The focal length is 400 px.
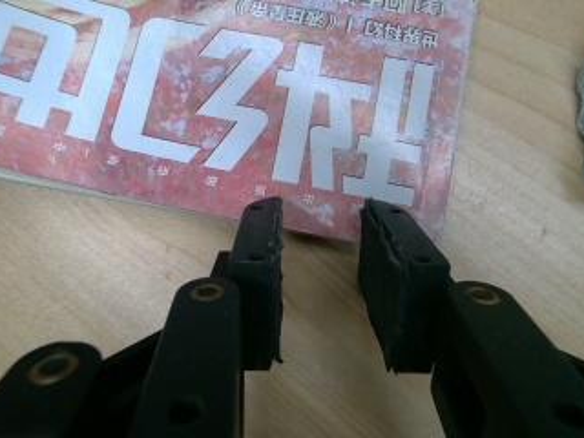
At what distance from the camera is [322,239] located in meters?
0.12

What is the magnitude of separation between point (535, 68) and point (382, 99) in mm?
47

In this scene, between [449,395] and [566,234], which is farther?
[566,234]

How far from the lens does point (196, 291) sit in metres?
0.07

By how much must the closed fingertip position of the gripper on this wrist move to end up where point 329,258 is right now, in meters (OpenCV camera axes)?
(0.003, 0.003, 0.003)

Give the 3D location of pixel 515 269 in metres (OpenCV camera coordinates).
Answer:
(0.064, 0.014, 0.113)

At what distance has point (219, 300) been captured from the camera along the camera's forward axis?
70 mm

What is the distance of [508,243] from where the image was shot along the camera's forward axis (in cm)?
11.4

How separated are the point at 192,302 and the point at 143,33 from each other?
95mm

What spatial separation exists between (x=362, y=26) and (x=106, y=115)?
0.08m

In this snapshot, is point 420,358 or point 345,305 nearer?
point 420,358

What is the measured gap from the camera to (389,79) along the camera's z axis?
11.9 centimetres

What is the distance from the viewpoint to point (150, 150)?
0.391ft

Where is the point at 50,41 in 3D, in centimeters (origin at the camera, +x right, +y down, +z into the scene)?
(-7.6, -5.6, 12.3)

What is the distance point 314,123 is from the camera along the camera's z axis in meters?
0.12

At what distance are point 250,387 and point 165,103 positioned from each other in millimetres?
88

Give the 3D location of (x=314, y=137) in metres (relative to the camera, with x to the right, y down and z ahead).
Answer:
(0.007, -0.024, 0.118)

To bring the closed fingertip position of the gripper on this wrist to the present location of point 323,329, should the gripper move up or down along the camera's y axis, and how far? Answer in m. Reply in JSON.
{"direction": "down", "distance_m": 0.023}

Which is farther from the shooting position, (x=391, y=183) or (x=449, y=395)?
(x=391, y=183)

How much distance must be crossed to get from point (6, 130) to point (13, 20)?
0.118 ft

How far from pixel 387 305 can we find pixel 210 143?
2.79 inches

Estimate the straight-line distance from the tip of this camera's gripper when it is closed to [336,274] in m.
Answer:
0.009

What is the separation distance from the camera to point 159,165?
11.9 cm

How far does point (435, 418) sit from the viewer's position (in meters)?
0.11

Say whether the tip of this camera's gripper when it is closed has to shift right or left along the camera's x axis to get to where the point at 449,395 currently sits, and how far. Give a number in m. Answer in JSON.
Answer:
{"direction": "right", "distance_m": 0.020}
